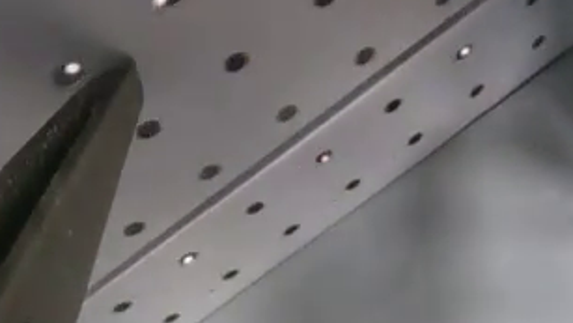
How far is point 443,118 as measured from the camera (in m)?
0.19

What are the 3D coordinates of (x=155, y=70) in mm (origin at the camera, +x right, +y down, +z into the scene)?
(-27, -19, 128)

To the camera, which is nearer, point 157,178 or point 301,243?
point 157,178

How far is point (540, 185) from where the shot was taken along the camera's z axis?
187mm

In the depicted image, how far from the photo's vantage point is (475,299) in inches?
7.25

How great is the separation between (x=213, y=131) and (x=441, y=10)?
65 millimetres

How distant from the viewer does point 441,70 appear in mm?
171

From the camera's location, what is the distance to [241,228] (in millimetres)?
187

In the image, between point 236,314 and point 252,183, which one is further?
point 236,314

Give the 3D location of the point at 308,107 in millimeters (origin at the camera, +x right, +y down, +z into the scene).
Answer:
(6, -14, 158)

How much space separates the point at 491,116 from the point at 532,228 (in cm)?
4.0

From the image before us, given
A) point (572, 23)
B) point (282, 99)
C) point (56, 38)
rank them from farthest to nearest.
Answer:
point (572, 23)
point (282, 99)
point (56, 38)

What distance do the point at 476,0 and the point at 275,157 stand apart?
68mm

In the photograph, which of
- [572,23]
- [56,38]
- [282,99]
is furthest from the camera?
[572,23]

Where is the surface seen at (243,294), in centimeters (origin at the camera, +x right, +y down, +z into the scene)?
(-1.4, 4.5, 21.7)

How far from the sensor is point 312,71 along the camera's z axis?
14.9 cm

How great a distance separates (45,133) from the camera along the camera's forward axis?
0.10 meters

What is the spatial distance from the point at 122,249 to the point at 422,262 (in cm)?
9.1

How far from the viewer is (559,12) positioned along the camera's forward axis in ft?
0.57

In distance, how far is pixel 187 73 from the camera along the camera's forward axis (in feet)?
0.43

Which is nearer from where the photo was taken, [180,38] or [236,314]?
[180,38]
